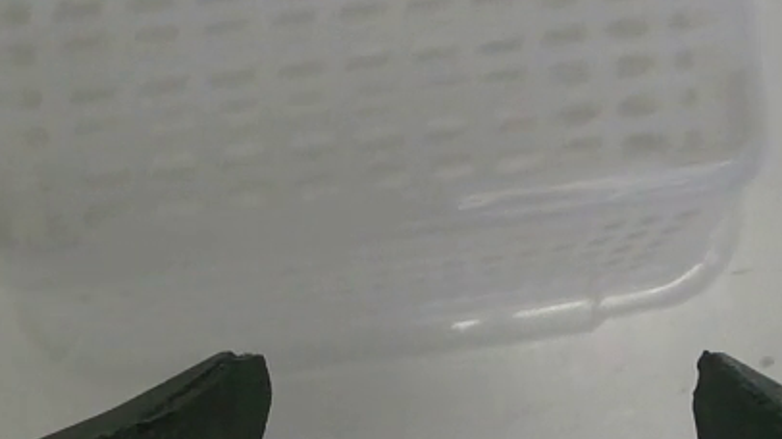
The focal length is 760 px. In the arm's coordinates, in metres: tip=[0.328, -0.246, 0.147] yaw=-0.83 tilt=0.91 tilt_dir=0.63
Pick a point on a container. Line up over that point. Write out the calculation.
Container: pixel (312, 83)
Going straight down, the gripper lands at: (431, 337)
Offset right in the image ≈ -0.042 m
Offset up in the image ≈ 0.091 m
Image right, in the arm's axes = (cos(yaw), sin(yaw)) = (cos(-0.83), sin(-0.83)) = (0.675, -0.738)
Image up, in the arm's axes = (-sin(yaw), cos(yaw)) = (0.738, 0.675)
Move = offset right × image right + offset up × image up = -0.042 × (0.675, -0.738) + 0.091 × (0.738, 0.675) = (0.039, 0.092) m
Target = tip + move = (0.328, -0.246) + (0.039, 0.092) = (0.367, -0.154) m
Length of the move = √(0.039² + 0.092²) = 0.100 m
Lined up to begin with (within 0.02 m)? 0.100 ≥ 0.02, so no
